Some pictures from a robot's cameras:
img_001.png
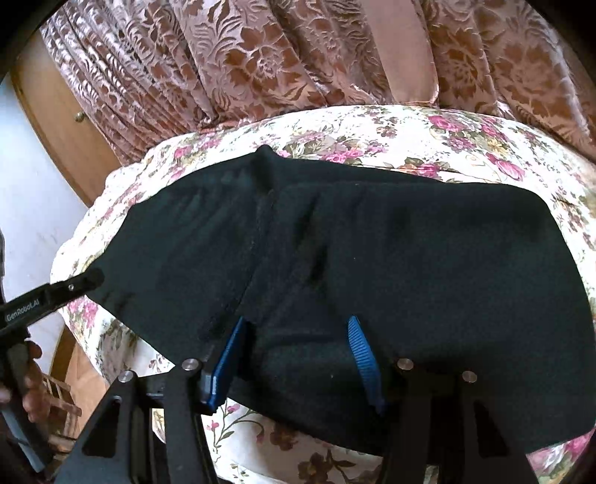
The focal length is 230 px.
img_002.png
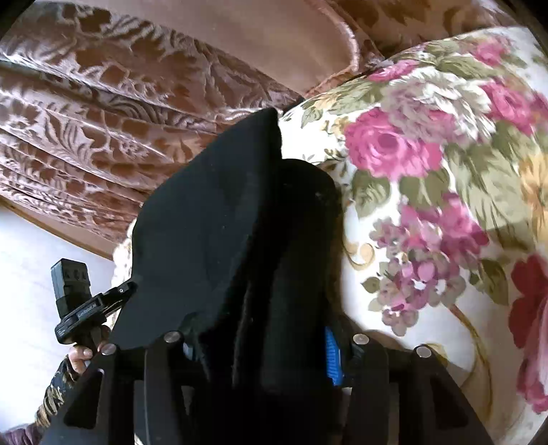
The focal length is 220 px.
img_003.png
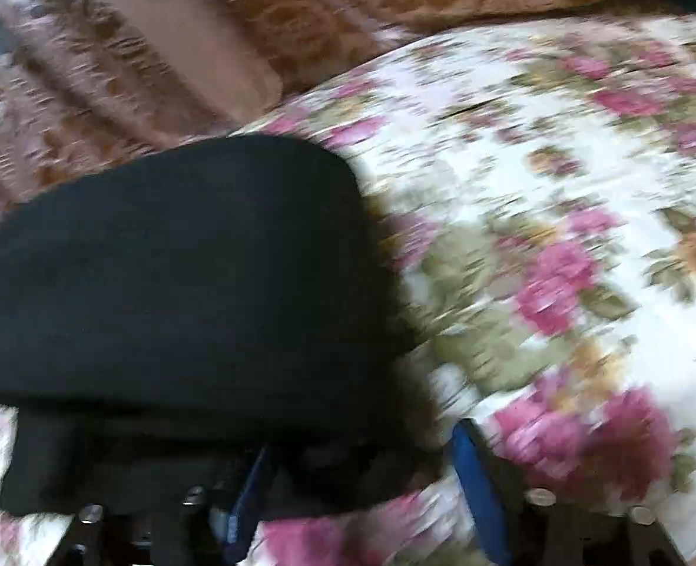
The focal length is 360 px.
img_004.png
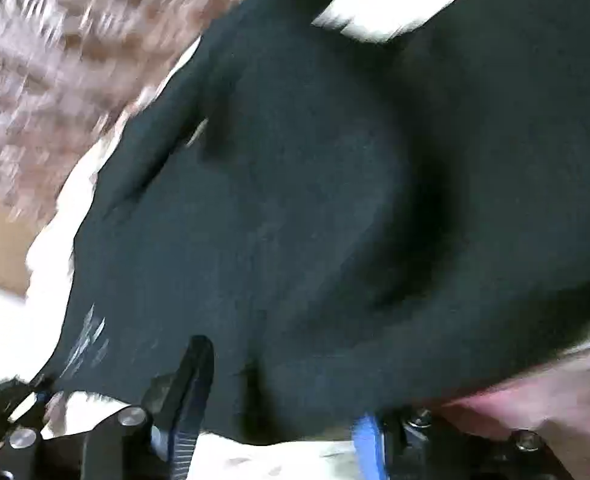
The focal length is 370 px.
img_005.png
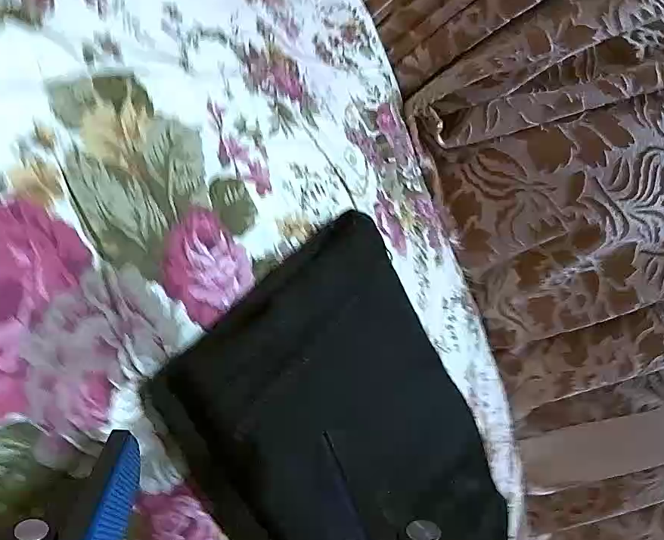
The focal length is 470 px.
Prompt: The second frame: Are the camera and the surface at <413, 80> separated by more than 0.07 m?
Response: yes

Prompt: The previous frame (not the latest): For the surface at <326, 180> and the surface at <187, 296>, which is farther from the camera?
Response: surface at <187, 296>

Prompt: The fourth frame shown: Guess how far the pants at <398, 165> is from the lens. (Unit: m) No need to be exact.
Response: 0.12

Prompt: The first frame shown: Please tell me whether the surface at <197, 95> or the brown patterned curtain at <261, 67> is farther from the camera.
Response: surface at <197, 95>

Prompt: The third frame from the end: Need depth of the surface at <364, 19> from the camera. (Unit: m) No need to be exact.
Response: 0.46

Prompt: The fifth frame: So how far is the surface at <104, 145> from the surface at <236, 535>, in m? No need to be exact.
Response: 0.15

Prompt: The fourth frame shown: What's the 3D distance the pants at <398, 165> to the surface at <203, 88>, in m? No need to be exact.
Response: 0.19

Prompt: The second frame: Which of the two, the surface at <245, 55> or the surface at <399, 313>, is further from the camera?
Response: surface at <245, 55>

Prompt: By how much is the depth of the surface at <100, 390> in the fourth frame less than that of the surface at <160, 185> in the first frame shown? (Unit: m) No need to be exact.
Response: 0.16

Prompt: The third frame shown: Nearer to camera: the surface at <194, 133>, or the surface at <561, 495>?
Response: surface at <561, 495>

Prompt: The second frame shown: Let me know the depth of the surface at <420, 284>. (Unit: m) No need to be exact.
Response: 0.07

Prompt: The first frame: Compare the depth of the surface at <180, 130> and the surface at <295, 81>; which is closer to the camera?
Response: surface at <295, 81>

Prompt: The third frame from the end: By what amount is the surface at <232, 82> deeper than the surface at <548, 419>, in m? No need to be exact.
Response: 0.35

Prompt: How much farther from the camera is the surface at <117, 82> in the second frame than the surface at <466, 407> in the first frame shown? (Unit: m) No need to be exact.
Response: 0.13

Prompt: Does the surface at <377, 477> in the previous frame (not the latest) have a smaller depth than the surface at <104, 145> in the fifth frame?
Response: yes

